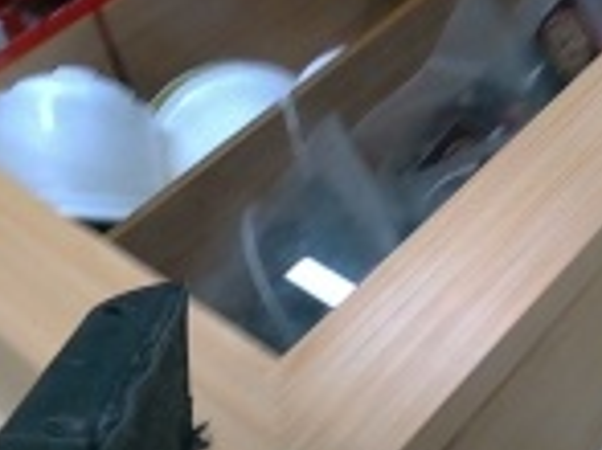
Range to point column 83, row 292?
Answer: ~0.146m.
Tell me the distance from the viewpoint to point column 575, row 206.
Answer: ~0.143m.
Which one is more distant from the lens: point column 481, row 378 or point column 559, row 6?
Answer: Point column 559, row 6.
